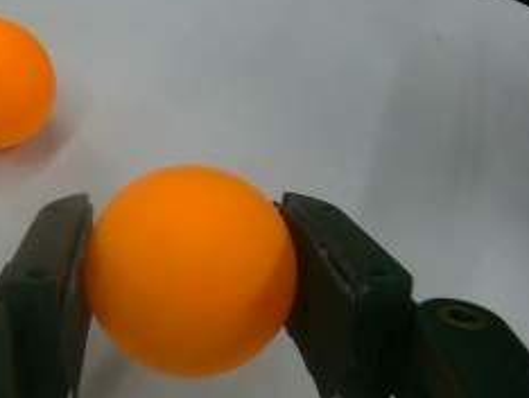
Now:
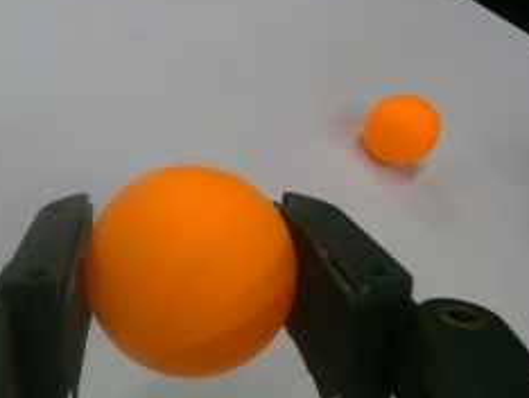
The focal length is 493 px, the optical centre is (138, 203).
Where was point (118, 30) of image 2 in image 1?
out of view
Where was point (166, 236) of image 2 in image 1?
moved
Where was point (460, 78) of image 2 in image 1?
out of view
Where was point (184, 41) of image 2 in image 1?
out of view
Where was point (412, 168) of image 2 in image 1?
[52, 141]
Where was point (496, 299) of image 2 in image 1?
hidden
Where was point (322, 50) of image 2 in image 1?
out of view
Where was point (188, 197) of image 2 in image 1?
moved
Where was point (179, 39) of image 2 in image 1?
out of view
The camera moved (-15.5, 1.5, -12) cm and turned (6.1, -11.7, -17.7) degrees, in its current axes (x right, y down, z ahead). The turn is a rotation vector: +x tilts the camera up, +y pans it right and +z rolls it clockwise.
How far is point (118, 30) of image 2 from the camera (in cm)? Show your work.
Match in image 1: out of view, so can't triangulate
Depth by eye ≈ 31.4 cm
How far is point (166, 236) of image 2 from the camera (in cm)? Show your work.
Match in image 1: it moved, so can't triangulate
Depth by eye ≈ 6.9 cm
